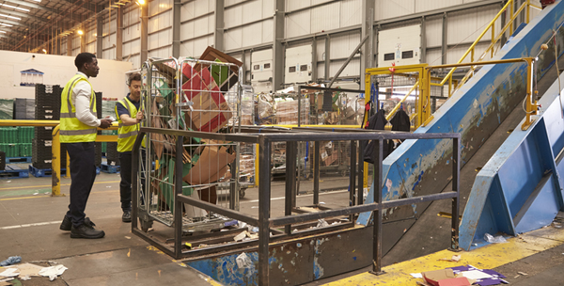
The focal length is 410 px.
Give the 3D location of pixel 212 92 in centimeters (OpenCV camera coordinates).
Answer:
(-71, -52, 420)

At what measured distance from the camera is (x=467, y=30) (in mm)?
12508

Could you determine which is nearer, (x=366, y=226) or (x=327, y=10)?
(x=366, y=226)

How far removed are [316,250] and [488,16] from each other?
10632mm

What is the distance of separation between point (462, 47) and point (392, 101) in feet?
11.5

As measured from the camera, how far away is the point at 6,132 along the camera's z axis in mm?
11773

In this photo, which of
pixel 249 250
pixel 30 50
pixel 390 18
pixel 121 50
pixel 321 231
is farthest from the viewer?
pixel 30 50

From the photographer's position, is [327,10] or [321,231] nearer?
[321,231]

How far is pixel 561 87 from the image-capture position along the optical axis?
5.20 meters

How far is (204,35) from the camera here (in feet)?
74.1

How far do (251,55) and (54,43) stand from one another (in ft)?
100

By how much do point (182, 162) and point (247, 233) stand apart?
129cm

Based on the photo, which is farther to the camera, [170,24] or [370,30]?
[170,24]

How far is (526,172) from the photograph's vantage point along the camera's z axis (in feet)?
15.3

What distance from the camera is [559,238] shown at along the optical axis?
4.35 metres

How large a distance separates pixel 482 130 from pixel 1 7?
3504 cm

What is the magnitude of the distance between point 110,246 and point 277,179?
21.4ft

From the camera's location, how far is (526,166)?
464 centimetres

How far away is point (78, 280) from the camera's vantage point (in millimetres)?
2953

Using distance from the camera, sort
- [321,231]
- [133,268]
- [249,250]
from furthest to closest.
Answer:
[321,231] → [249,250] → [133,268]

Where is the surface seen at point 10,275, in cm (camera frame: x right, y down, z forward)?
(-198, 96, 298)

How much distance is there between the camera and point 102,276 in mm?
3055

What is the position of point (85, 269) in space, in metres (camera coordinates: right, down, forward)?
(-1.56, 1.00, 3.22)
